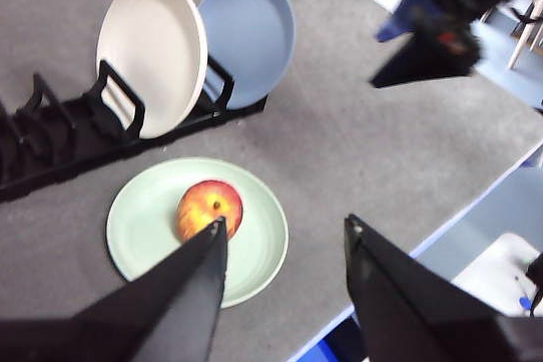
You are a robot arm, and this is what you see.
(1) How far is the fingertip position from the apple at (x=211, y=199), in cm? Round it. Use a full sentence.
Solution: Measured at the fingertips, my distance to the apple at (x=211, y=199) is 39 cm.
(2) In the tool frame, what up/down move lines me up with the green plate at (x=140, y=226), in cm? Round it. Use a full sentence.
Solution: The TCP, moving up or down in the end effector's frame to center on the green plate at (x=140, y=226), needs to go 20 cm down.
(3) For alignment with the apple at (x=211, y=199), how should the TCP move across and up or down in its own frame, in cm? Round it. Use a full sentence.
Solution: In the gripper's frame, pointing the fingers straight at the apple at (x=211, y=199) calls for a shift of 8 cm left and 17 cm down.
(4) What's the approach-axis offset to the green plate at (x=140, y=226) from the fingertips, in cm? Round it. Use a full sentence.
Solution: The gripper's remaining advance to be level with the green plate at (x=140, y=226) is 34 cm.
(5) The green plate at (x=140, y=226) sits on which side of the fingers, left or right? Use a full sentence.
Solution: Aligning the TCP with the green plate at (x=140, y=226) requires a shift to the left.
